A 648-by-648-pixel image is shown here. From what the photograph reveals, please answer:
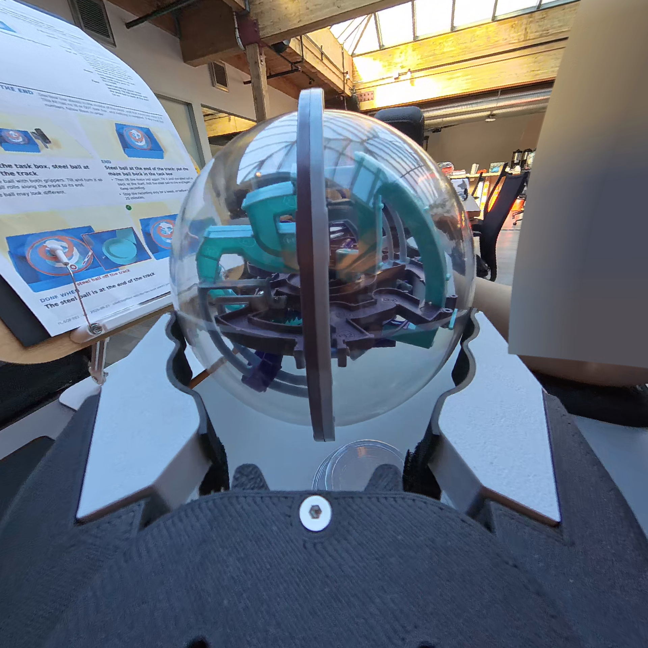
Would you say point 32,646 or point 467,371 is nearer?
point 32,646

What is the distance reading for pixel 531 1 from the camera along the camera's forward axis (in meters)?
4.852

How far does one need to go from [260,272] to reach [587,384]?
1.441 ft

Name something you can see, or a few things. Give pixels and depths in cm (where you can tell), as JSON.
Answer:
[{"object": "clear round dish", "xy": [357, 462]}, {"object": "white table", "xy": [273, 421]}, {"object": "stand", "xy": [98, 358], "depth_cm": 36.4}, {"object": "maze ball", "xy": [322, 266], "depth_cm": 8.1}]

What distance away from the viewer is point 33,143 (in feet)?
0.921

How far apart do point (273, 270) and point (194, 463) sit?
0.063 meters

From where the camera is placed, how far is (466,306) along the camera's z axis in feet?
0.363

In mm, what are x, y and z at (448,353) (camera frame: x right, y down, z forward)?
(51, 12, 113)

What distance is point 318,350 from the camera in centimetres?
8.6

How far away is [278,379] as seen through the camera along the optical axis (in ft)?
0.341

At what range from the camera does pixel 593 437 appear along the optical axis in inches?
11.66

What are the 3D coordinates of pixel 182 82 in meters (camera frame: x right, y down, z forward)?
(-2.233, -3.795, 4.278)

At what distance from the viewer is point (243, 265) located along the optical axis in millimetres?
100

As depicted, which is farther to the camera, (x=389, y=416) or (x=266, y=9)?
(x=266, y=9)

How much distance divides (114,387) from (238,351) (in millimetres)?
39

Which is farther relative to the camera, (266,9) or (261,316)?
(266,9)

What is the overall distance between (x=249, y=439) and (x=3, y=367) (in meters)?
1.067

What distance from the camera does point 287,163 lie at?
0.100 m
